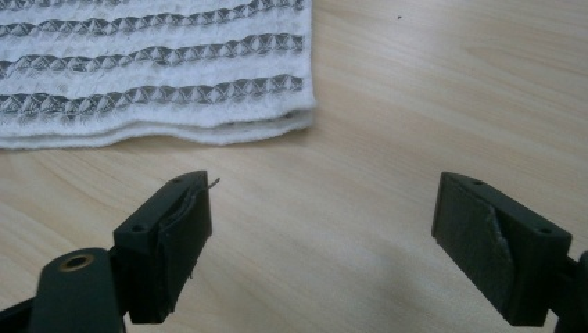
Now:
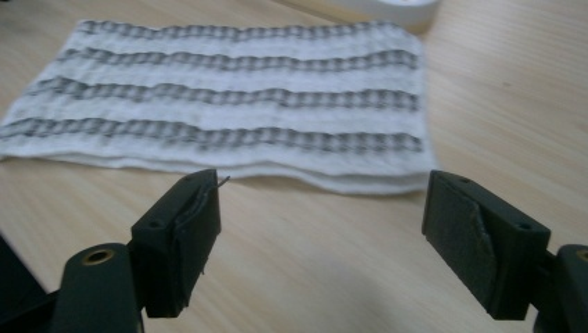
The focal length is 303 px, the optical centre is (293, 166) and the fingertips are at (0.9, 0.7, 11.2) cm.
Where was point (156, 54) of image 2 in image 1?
[18, 25]
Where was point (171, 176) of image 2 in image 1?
[37, 153]
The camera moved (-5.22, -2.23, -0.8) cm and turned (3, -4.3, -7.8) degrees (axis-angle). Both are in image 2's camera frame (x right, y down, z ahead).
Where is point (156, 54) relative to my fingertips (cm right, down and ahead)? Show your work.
Match in image 1: (18, 25)
Lens distortion: small
Corrected for the turn = (18, 25) rotated by (-3, 4.3, 7.8) degrees = (81, 20)
Disparity in x = 81 - 156 = -75 px
Pixels from centre = 81 - 293 = -212 px
Depth = (focal length × move right - pixels from centre × move ahead) / disparity = (303 × (-5.22) - (-212) × (-0.8)) / (-75) = (-1581.66 - 169.6) / (-75) = -1751.26 / (-75) = 23.4 cm
Right of the camera ≈ -10.7 cm
Down from the camera ≈ -8.7 cm
From the fingertips = (right, down, depth) - fingertips = (-10.7, -8.7, 23.4) - (0.9, 0.7, 11.2) = (-11.6, -9.4, 12.2) cm
Would closing now pinch that exact spot? no
